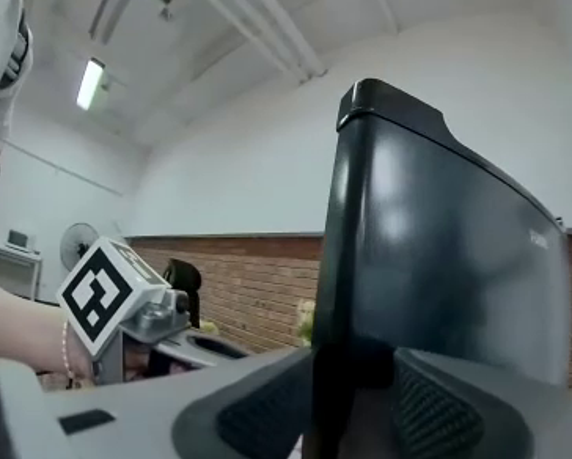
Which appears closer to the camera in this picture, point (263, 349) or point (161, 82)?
point (263, 349)

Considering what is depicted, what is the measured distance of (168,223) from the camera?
2864mm

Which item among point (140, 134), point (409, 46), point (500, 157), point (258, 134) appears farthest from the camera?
point (140, 134)

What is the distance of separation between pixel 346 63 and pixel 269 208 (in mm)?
1327

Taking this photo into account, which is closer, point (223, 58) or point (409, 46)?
point (409, 46)

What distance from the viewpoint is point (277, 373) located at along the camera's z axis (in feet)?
0.27

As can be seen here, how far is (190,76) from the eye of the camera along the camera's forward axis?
106.54 inches

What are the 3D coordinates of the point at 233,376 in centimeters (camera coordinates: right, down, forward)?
(-2.0, 5.0, 7.7)

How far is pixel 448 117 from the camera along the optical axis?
994mm

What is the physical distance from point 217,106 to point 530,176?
132.21 inches

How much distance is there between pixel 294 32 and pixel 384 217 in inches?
81.59

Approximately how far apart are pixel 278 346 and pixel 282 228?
75.9cm

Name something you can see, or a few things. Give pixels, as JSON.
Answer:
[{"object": "fridge door", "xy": [461, 255]}]

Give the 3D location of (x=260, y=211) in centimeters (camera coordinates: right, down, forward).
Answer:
(-18.8, -12.9, 174.5)

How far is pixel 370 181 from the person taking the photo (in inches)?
4.27

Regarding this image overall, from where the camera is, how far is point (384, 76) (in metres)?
1.37

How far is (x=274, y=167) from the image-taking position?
179.2 cm

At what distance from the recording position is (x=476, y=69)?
36.79 inches
